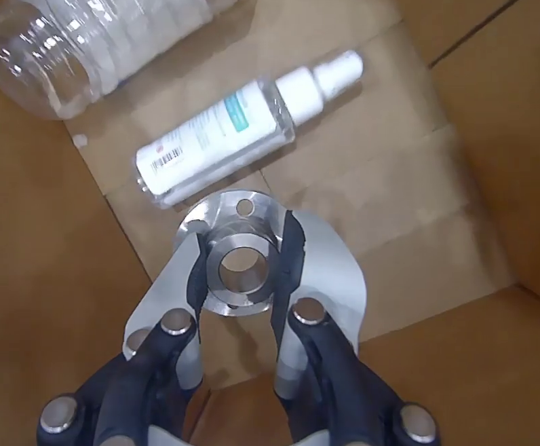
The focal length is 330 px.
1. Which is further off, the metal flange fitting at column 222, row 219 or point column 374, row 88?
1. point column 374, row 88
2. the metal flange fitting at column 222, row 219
1. point column 374, row 88
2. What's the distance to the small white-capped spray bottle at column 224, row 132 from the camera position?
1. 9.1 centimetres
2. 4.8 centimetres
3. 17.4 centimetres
3. 17.4 centimetres
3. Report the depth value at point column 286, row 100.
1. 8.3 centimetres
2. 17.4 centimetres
2. 17.4 centimetres
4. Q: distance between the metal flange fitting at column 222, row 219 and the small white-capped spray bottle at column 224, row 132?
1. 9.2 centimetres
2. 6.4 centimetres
2. 6.4 centimetres
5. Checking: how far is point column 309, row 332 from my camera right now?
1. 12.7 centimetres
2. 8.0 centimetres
2. 8.0 centimetres
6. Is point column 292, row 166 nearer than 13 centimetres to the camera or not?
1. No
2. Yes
1. No
